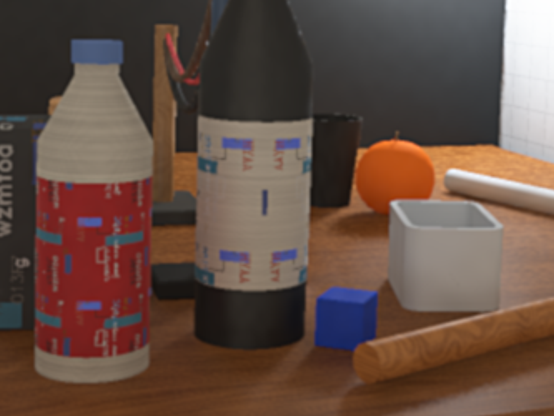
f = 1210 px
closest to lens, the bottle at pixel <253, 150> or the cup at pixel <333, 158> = The bottle.
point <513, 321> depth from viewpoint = 32 in.
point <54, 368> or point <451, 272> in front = Point <54, 368>.
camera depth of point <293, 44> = 31 in.
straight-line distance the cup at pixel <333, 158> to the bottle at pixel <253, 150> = 20 in.
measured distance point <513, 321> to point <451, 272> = 4 in.
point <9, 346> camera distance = 32 in.
